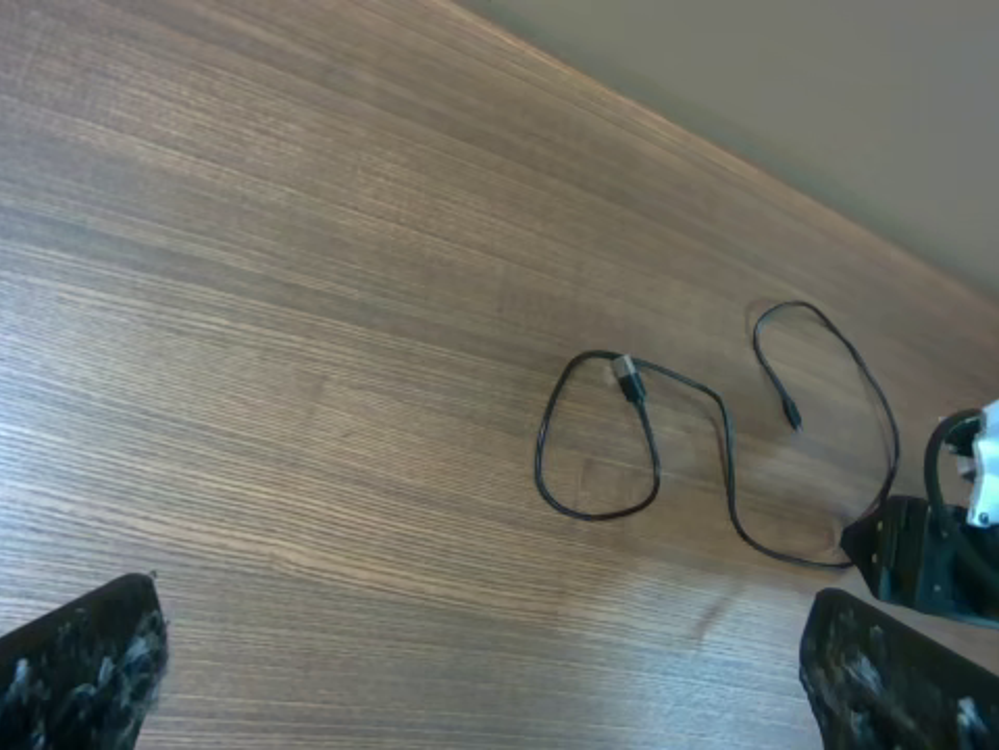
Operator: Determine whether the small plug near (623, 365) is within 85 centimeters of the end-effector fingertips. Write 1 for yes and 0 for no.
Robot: 1
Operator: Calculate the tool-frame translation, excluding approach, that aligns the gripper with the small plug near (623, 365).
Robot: right 8.6 centimeters, then down 11.6 centimeters
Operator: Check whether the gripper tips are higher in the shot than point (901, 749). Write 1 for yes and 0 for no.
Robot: 1
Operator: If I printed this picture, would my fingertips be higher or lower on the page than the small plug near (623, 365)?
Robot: lower
